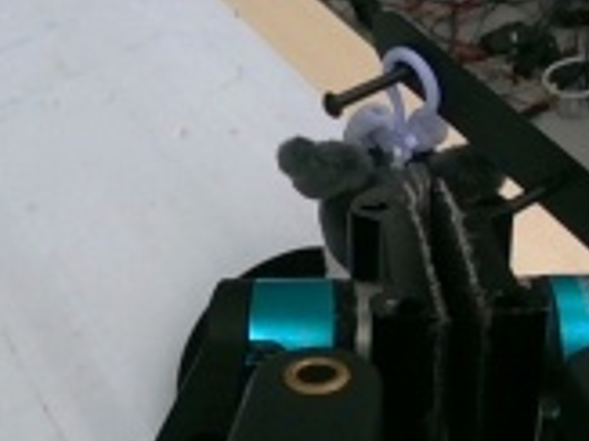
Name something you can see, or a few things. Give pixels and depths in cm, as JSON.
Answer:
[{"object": "plush toy", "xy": [337, 164], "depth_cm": 29.8}]

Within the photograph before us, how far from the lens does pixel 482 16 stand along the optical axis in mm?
1568

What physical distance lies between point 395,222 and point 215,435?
0.123ft

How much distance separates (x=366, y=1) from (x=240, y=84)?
98.1 cm

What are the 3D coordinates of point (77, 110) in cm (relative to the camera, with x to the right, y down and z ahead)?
(-13.9, -7.1, 51.8)

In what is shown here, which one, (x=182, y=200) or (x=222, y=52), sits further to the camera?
(x=222, y=52)

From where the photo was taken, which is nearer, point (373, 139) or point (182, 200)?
point (373, 139)

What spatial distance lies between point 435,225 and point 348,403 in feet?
0.150

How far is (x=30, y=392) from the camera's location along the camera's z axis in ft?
1.312

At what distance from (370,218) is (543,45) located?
1487mm

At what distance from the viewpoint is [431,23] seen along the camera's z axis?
156.5 cm

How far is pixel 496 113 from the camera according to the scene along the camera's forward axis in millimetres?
251

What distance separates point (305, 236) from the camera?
17.88 inches

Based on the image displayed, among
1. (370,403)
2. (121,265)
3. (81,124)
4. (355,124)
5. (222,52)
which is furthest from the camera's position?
(222,52)

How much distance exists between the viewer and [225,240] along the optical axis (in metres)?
0.454

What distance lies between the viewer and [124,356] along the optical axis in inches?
16.20

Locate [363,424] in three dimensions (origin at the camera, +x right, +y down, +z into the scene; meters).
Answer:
(0.006, 0.017, 0.064)

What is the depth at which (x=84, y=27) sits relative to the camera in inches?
22.37
